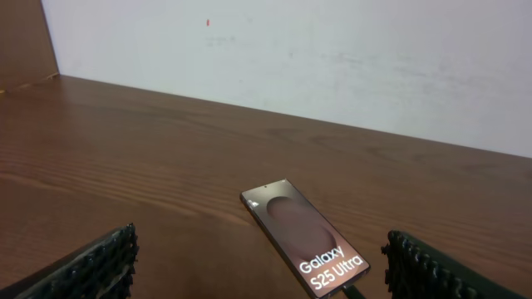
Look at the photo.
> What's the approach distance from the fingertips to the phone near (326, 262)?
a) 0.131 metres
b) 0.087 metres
a
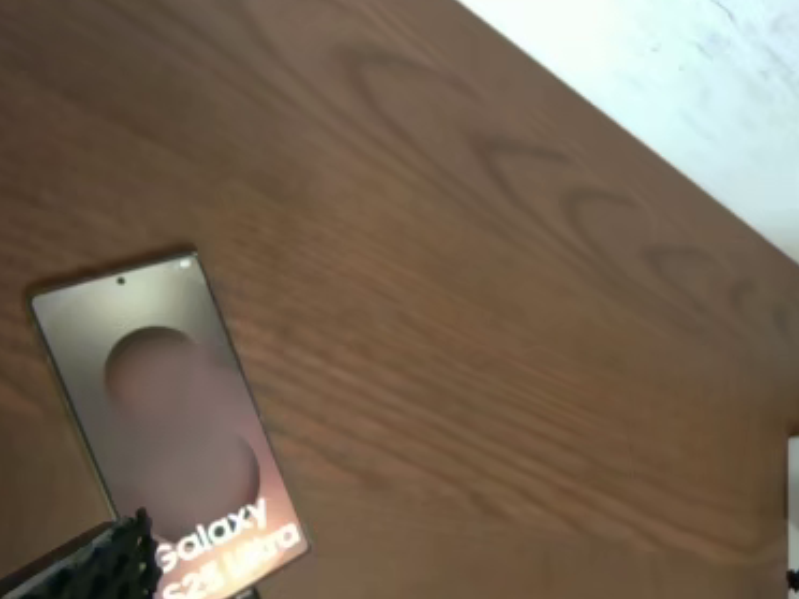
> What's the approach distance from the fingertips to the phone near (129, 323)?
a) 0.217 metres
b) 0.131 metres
a
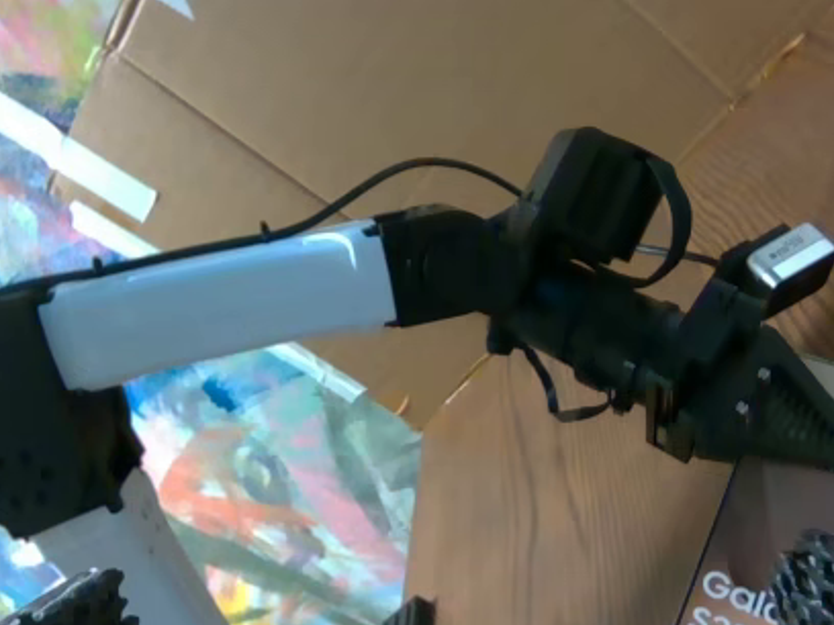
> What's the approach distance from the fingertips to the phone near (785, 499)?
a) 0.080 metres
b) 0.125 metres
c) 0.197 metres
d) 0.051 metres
c
